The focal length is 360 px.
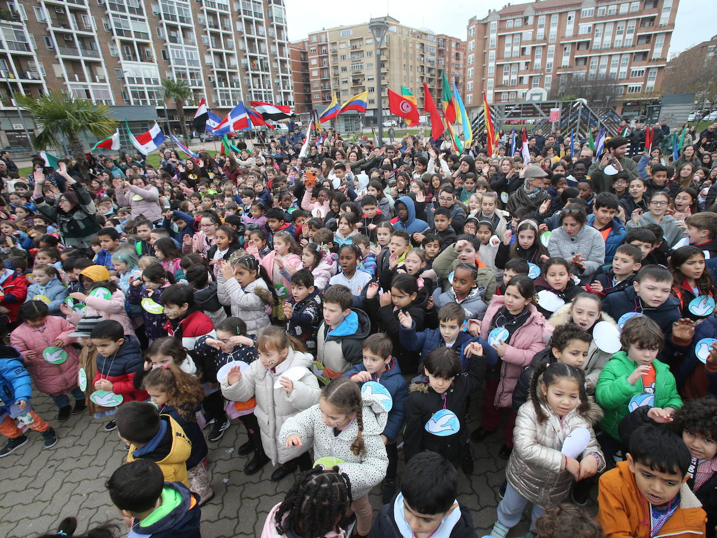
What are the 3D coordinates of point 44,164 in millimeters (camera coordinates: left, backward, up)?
(9870, -11937, 3290)

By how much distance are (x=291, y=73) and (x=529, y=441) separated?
3346 inches

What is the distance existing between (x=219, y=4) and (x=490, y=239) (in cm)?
6856

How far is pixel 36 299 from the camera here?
4412 mm

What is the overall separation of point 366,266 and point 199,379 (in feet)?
7.23

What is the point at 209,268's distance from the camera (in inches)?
219

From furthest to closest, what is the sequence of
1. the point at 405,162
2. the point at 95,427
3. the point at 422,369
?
the point at 405,162, the point at 95,427, the point at 422,369

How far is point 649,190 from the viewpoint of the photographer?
6.27m

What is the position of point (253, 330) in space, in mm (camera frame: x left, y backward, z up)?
(1142, -4026, -675)

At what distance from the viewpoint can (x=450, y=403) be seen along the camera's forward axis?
2597mm

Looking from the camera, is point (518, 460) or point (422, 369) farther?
point (422, 369)

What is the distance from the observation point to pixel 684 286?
10.2 ft

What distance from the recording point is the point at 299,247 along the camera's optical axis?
499 centimetres

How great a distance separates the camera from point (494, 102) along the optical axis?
2505 inches

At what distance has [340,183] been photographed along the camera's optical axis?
28.3 feet

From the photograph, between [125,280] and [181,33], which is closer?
[125,280]

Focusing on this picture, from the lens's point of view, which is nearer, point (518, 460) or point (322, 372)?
point (518, 460)

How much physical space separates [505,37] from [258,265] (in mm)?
73665

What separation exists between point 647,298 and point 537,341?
933 mm

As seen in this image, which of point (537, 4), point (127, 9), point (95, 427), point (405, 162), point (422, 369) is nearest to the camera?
point (422, 369)

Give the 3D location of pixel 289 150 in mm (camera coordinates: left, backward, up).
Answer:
(3733, -19943, 6489)

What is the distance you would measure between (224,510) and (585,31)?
247 feet

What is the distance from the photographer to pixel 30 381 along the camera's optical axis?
3674mm
